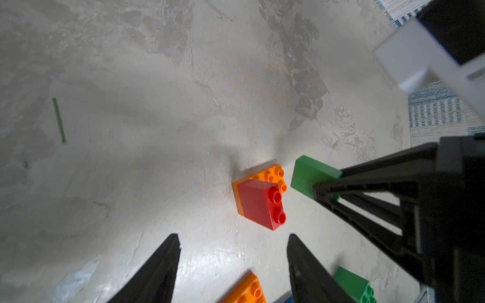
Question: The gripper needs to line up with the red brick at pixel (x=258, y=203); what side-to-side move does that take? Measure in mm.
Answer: right by 20

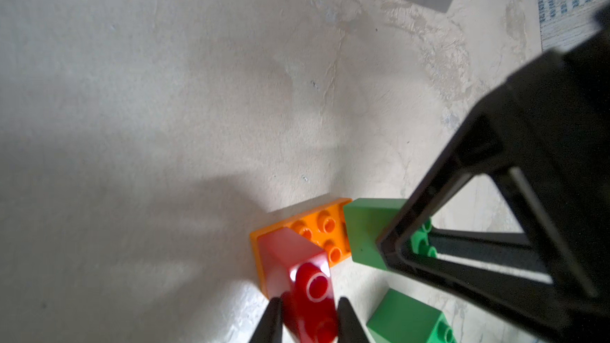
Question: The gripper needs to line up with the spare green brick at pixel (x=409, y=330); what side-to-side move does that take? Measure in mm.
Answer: right by 57

